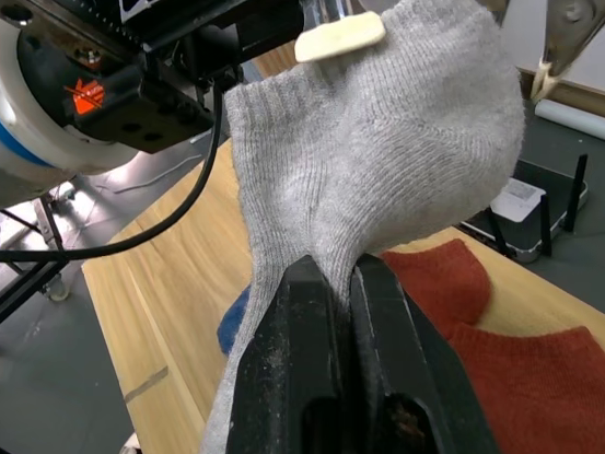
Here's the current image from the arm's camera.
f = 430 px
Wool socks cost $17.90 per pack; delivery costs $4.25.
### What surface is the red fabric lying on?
A light wooden table

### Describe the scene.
A black gripper holds a light grey knitted sock above a wooden table, while part of another robot arm reaches in from the upper left. Rust-red fabric and a bit of blue fabric lie on the table. A dark device with upright black antennas sits in the background on the right.

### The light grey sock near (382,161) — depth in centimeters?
9 centimetres

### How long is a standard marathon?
About 42.2 kilometres

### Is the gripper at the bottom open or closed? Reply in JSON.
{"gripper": "closed"}

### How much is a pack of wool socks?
A pack of wool socks costs $17.90.

